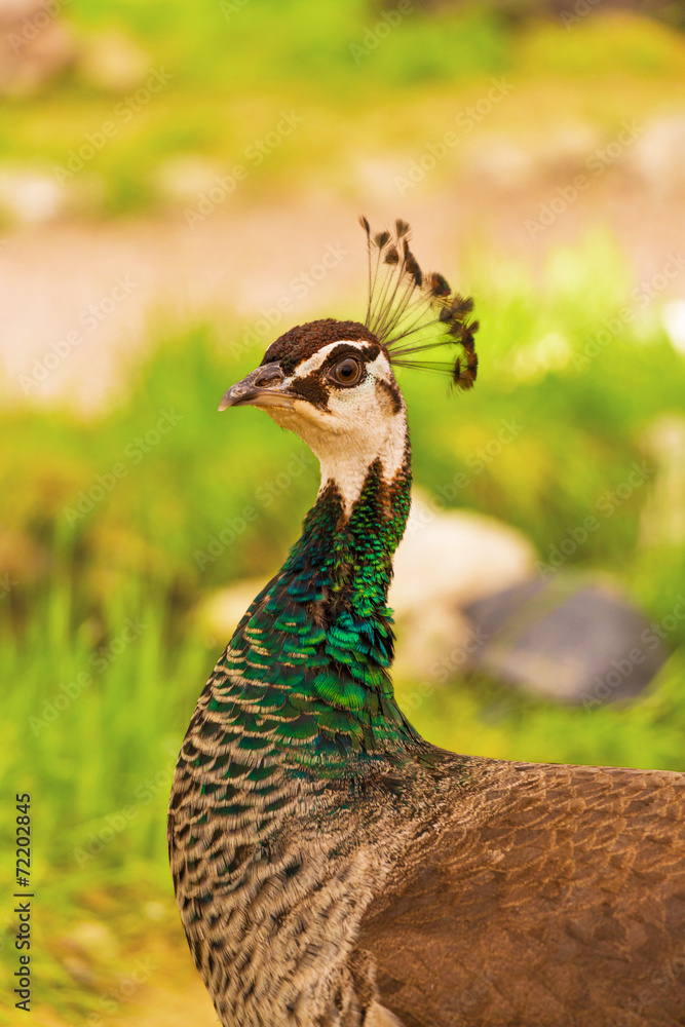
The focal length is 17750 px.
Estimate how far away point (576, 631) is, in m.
8.459
